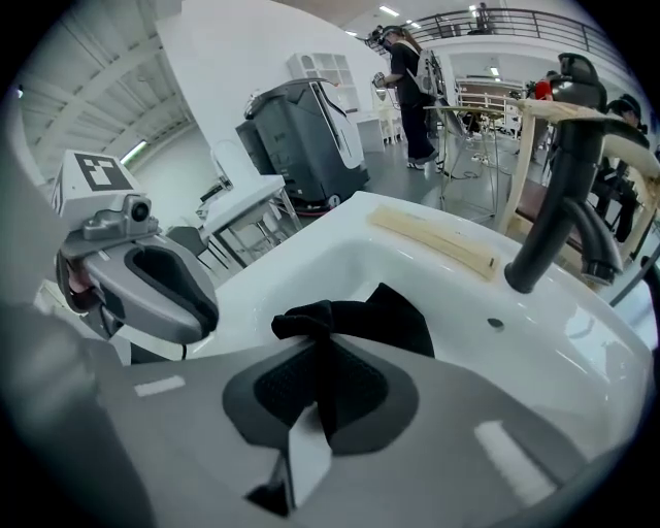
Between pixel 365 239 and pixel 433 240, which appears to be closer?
pixel 433 240

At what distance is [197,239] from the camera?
148.2 centimetres

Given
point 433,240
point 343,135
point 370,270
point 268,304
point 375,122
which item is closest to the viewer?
point 433,240

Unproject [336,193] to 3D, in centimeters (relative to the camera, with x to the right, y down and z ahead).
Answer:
(9.6, -58.4, 127.9)

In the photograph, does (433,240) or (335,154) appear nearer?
(433,240)

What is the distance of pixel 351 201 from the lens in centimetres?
35.6

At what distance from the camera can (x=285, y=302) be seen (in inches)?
9.81

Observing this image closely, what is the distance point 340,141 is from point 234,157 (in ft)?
3.154

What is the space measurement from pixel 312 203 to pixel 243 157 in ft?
2.616

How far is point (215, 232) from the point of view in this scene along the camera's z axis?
713mm

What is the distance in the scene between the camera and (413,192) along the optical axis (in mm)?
1242

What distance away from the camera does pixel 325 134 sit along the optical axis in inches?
39.77

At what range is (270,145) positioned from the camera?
3.646 feet

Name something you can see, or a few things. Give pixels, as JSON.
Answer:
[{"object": "faucet", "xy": [557, 206]}, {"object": "bag", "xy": [371, 315]}]

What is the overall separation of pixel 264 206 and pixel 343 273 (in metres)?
0.753

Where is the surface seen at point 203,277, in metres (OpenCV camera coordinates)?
(-0.115, 0.016, 0.125)

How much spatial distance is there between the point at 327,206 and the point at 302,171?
349 mm

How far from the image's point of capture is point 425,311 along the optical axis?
0.219 m
